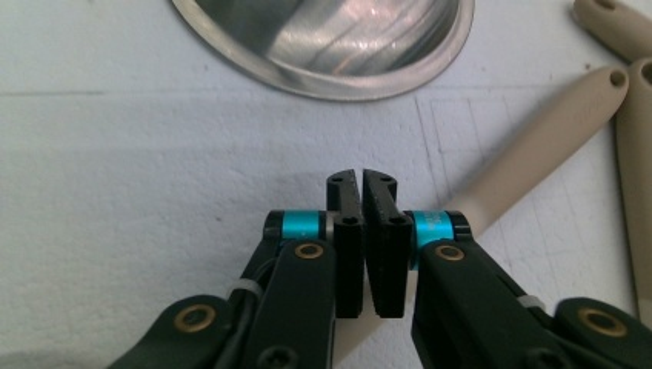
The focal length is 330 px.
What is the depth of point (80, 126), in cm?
10.9
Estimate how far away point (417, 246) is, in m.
0.077
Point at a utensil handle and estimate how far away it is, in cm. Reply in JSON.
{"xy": [551, 137], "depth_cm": 13.3}
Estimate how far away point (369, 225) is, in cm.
8.4
